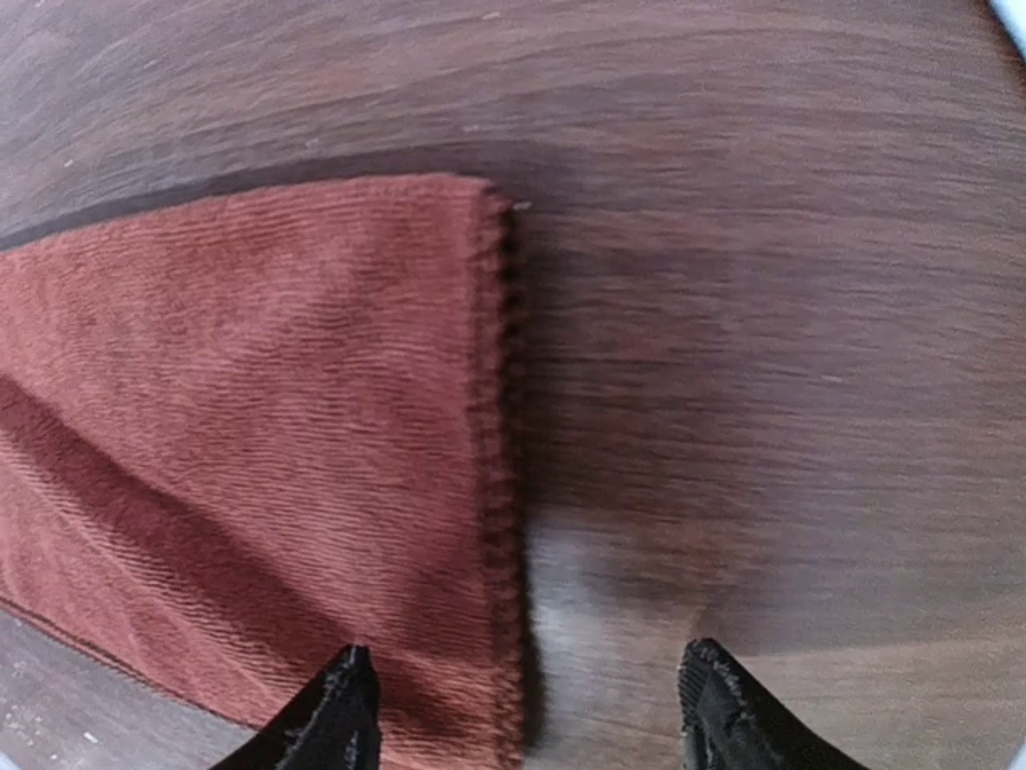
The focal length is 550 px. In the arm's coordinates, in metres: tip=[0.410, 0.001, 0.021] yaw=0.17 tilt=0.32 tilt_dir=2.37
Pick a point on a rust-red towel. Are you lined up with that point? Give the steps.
Rust-red towel: pixel (254, 441)
Spot straight below the gripper: (539, 641)
Error right in the image ~ -0.058 m
Error up in the image ~ 0.041 m
Image right, in the arm's axes = (cos(yaw), sin(yaw)) = (cos(0.17), sin(0.17)) = (0.986, 0.169)
Image up, in the arm's axes = (-sin(yaw), cos(yaw)) = (-0.169, 0.986)
Move = error right * image right + error up * image up = -0.058 * (0.986, 0.169) + 0.041 * (-0.169, 0.986) = (-0.064, 0.031) m
Goal = tip + move = (0.410, 0.001) + (-0.064, 0.031) = (0.346, 0.032) m
Distance to move = sqrt((-0.064)**2 + 0.031**2) = 0.071 m
Lined up (within 0.02 m)? 0.071 >= 0.02, so no
